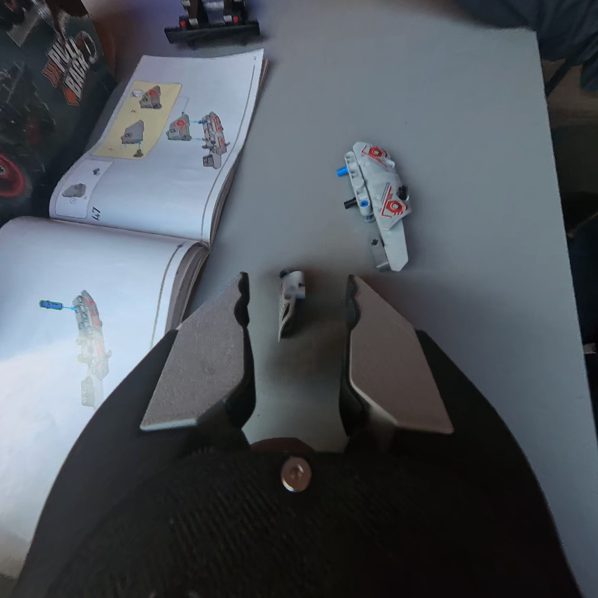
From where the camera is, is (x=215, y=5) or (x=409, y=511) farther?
(x=215, y=5)

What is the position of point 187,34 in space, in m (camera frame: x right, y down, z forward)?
(-0.103, -0.244, 0.232)

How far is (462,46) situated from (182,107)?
10.06 inches

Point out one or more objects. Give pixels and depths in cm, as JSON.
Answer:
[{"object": "grey table", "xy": [437, 97], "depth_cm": 20.9}, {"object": "open instruction booklet", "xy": [162, 155], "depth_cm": 20.3}, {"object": "longer grey panel assembly", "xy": [378, 200], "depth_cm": 16.2}, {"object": "black chassis", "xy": [212, 22], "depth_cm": 25.2}]

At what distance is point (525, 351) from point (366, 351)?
0.128m

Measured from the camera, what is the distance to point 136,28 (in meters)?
0.261

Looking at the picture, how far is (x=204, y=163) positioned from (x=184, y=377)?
0.181m

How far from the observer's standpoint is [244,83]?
0.222 metres

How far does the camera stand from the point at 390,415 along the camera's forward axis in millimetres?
64

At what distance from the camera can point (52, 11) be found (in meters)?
0.176

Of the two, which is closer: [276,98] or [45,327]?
[45,327]

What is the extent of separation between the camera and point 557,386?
0.461ft

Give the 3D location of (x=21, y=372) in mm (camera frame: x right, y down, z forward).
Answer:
(-169, 45, 153)

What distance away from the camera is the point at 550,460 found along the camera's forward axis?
0.427 ft

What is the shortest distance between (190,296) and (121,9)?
349 mm

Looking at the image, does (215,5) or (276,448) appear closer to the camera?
(276,448)

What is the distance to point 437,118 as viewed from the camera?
203 mm

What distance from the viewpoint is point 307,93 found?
22.0 cm
